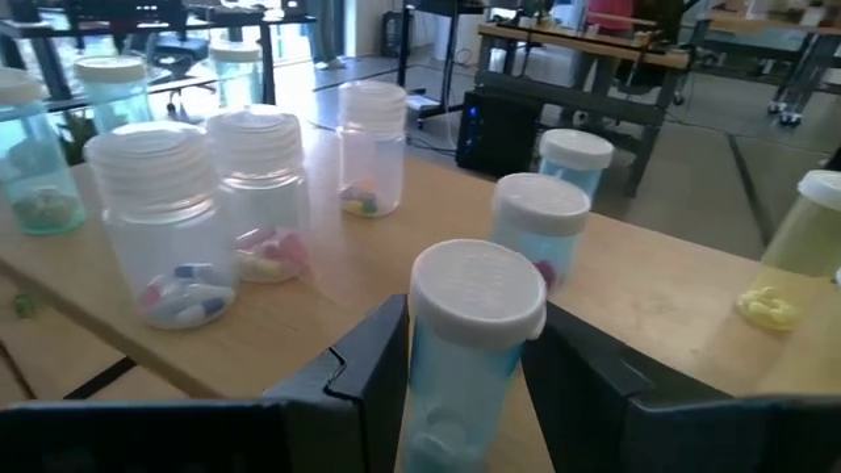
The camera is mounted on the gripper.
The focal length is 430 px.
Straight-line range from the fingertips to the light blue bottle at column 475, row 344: 3.2 cm.
